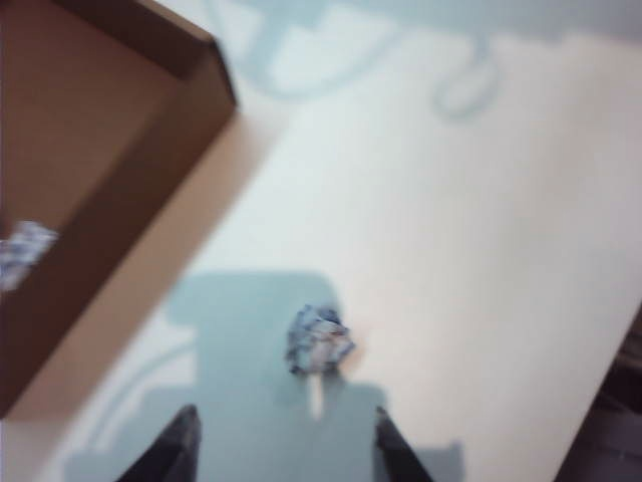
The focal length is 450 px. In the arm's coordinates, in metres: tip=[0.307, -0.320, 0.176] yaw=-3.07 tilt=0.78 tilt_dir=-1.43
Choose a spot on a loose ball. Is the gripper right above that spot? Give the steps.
Loose ball: at (319, 340)
Where the gripper would land: (328, 391)
Offset right in the image: about -0.003 m
Offset up in the image: about 0.023 m
Image right, in the arm's axes = (cos(yaw), sin(yaw)) = (cos(-3.07), sin(-3.07)) = (-0.997, -0.072)
Image up, in the arm's axes = (-sin(yaw), cos(yaw)) = (0.072, -0.997)
Move = offset right * image right + offset up * image up = -0.003 * (-0.997, -0.072) + 0.023 * (0.072, -0.997) = (0.005, -0.023) m
Target = tip + move = (0.307, -0.320) + (0.005, -0.023) = (0.312, -0.343) m
Length of the move = sqrt(0.005^2 + (-0.023)^2) = 0.024 m
Lined up (within 0.02 m)? 0.024 >= 0.02, so no
